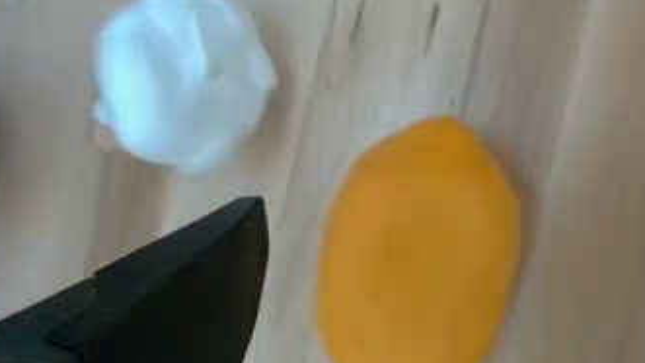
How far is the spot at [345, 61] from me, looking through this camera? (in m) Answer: roughly 0.222m
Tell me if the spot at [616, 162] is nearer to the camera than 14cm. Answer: nope
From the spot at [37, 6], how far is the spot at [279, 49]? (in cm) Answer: roughly 10.6cm
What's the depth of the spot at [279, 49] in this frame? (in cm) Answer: roughly 23.0cm
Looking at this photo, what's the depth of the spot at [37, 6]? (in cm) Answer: roughly 26.5cm
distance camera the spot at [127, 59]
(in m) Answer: roughly 0.192m
